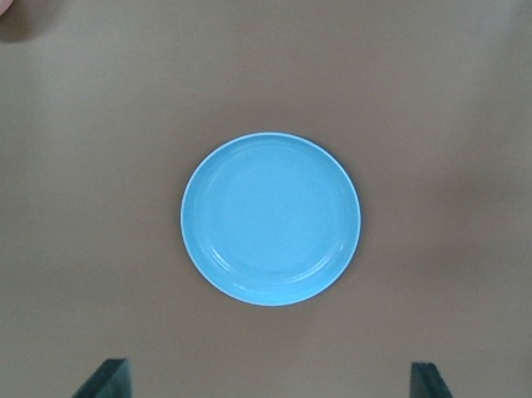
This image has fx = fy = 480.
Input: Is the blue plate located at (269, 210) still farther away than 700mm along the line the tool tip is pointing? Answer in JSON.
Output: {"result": false}
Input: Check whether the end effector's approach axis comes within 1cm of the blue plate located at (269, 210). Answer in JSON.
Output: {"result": false}
